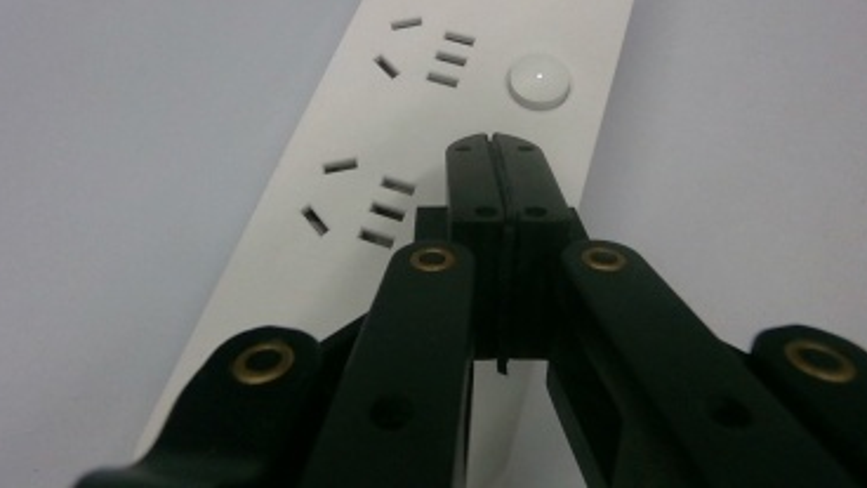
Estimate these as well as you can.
the power strip depth (from camera) ... 11.6cm.
Euclidean the round white button at (540, 78)–the power strip at (345, 218) ... 5.7cm.
the round white button width estimate ... 1.5cm.
